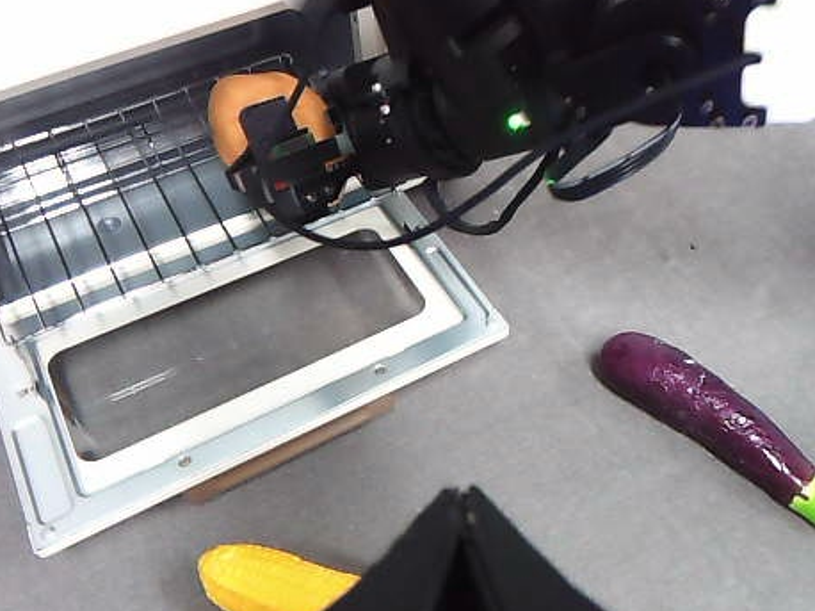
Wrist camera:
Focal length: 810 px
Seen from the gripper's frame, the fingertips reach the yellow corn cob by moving 9.8 centimetres left, 19.2 centimetres down and 24.4 centimetres forward.
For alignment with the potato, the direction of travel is left.
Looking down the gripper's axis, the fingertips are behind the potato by 38.3 centimetres.
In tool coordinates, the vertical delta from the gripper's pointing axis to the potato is 4.2 centimetres up.
